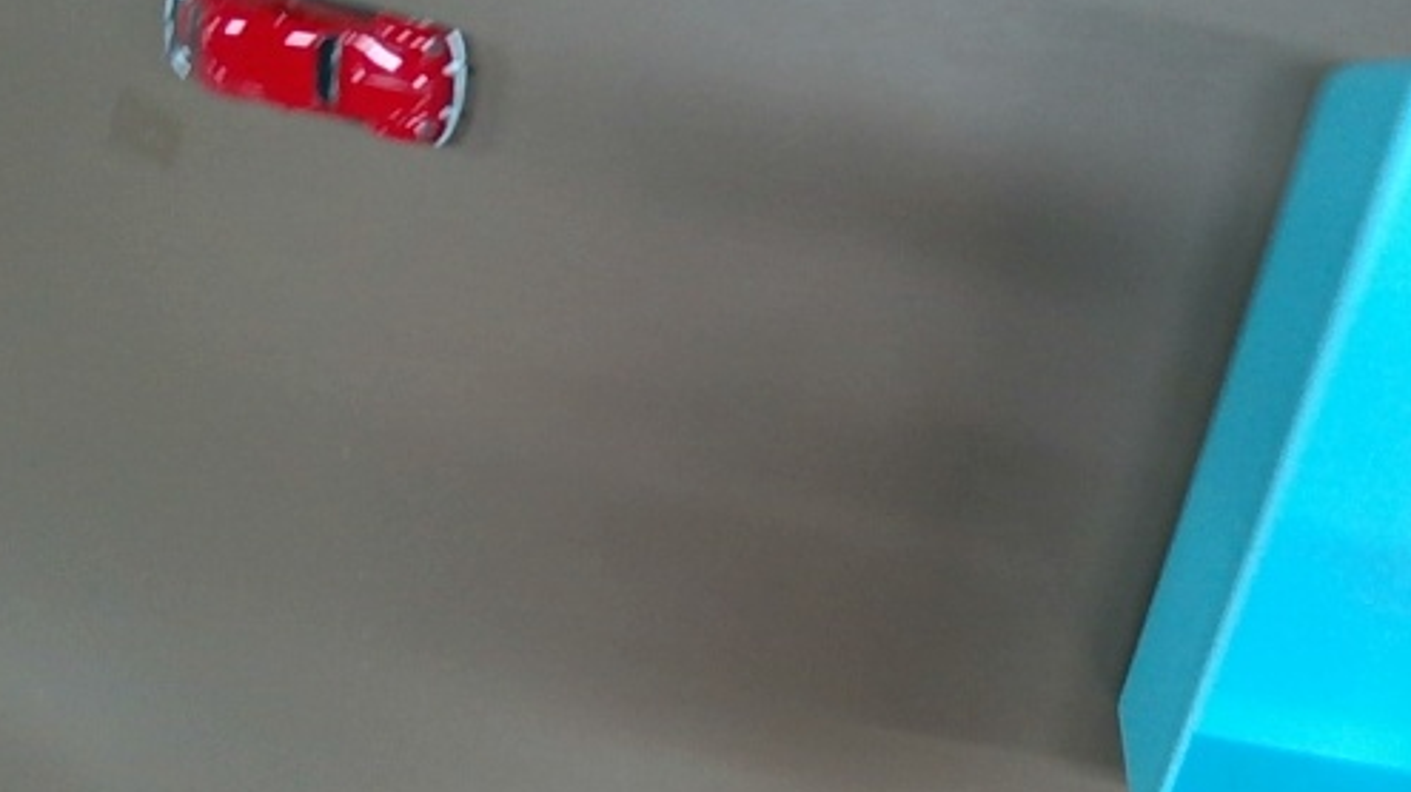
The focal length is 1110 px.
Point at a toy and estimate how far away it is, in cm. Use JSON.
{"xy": [317, 52], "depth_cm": 40.5}
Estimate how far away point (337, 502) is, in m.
0.510
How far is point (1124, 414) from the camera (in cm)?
46.3
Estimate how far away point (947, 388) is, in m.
0.464
